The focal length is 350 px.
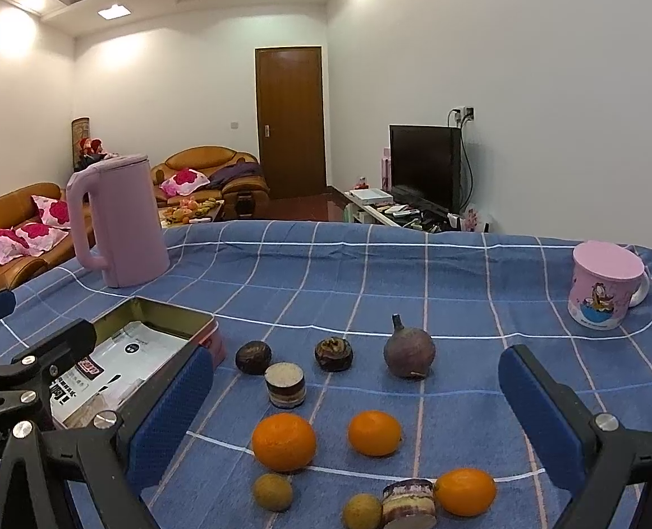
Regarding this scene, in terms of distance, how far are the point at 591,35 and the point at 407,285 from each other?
1.151m

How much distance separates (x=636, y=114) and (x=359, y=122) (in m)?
2.806

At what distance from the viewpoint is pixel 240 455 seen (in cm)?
23.6

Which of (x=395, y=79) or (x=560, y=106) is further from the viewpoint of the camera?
(x=395, y=79)

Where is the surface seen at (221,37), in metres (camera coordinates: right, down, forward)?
(-1.433, -2.911, 3.620)

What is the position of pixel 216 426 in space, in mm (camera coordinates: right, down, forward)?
(-96, 140, 264)

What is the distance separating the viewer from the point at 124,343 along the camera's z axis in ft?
1.220

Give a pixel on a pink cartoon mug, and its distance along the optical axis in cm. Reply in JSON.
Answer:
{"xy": [604, 289], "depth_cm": 30.3}

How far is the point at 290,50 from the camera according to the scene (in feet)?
12.839

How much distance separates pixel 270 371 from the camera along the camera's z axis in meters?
0.294

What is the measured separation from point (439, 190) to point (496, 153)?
0.386 metres

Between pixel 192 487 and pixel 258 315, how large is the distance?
0.256m

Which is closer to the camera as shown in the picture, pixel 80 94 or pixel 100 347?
pixel 100 347

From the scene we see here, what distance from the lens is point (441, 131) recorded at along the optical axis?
160.4cm

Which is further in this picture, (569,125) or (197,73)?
(197,73)

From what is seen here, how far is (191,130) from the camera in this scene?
3954mm

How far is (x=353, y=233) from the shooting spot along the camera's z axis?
0.539 m

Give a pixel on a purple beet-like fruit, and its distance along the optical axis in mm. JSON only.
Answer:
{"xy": [409, 353], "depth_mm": 296}

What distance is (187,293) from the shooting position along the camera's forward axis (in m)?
0.500
